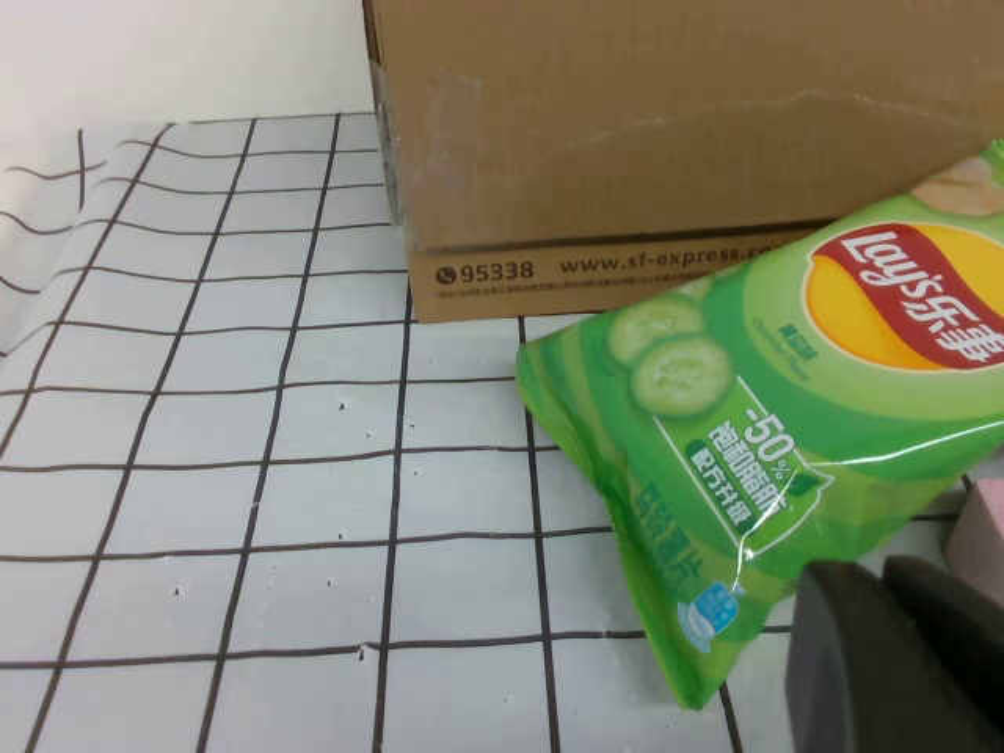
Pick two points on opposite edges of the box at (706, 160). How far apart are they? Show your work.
Actual size ≈ 22.2 cm
Opposite edges: (386, 160), (954, 160)
Size in the image = 954 - 386 = 568 px
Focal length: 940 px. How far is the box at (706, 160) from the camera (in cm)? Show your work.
Distance = focal length · actual size / size in the image = 940 · 22.2 / 568 = 36.7 cm
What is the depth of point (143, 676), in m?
0.291
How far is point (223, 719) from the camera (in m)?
0.279
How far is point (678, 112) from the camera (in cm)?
35.0
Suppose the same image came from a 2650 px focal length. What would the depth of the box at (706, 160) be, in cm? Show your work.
Distance = focal length · actual size / size in the image = 2650 · 22.2 / 568 = 103.6 cm
